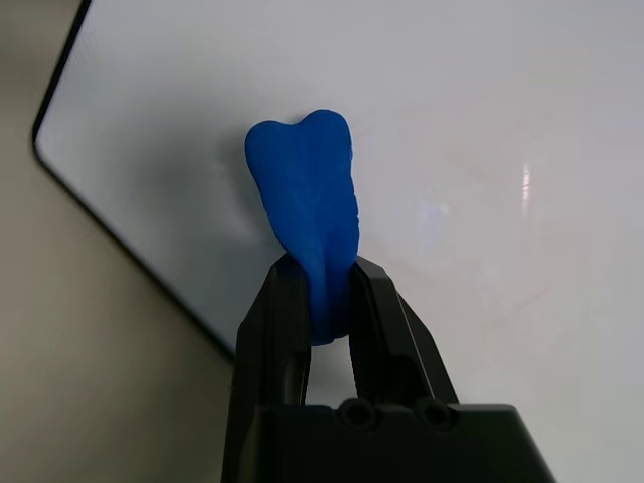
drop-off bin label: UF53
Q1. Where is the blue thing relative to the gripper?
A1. between the gripper's jaws

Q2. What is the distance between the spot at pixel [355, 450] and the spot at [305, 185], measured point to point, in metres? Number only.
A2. 0.072

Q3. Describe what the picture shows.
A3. A black gripper holds a soft-looking blue lump over a glossy white surface with a dark edge.

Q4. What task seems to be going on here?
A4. gripping and moving a small object

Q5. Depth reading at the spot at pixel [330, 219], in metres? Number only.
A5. 0.115

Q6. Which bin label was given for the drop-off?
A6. The drop-off bin label is UF53.

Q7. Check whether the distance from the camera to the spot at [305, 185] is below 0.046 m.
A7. No.

